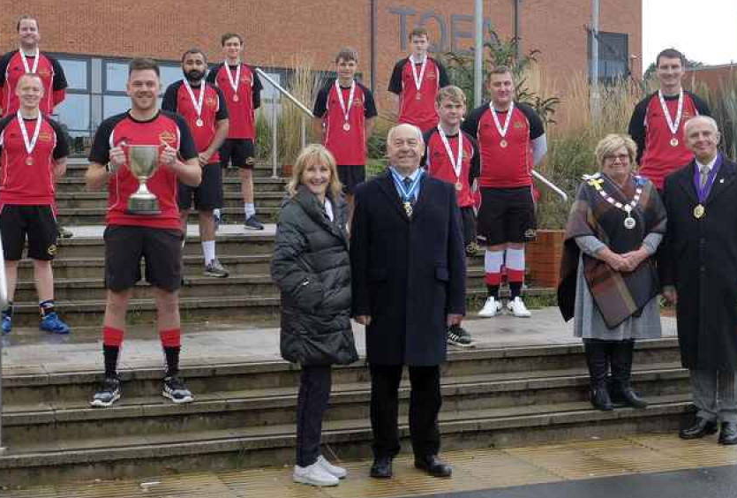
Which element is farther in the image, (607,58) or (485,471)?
(607,58)

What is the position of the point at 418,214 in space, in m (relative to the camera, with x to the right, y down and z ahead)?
(0.28, -0.19, 6.43)

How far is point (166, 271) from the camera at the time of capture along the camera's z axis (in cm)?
673

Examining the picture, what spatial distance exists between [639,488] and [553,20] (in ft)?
129

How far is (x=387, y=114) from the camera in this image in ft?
57.2

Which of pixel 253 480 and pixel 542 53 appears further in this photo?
pixel 542 53

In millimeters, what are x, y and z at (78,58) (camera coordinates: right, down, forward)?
(-7870, -5155, 31254)

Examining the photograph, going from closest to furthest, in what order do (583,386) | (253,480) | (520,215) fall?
(253,480), (583,386), (520,215)

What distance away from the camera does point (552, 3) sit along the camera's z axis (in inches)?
1725

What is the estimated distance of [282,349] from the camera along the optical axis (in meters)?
6.17

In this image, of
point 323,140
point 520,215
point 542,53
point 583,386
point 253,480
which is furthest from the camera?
point 542,53

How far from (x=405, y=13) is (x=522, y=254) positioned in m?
30.7

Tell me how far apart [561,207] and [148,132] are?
6.27m

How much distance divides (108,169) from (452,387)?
2.57 metres

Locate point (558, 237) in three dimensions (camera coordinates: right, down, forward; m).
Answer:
(1.80, -0.11, 10.93)

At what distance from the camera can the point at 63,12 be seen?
3123 centimetres

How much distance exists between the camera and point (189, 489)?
6.14 m

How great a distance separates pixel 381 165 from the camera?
15006mm

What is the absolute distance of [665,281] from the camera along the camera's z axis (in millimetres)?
7739

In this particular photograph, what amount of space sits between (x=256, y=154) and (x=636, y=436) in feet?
27.9

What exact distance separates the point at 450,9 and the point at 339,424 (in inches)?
1368

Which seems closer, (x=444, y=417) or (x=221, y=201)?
(x=444, y=417)

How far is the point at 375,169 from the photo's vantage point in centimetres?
1470
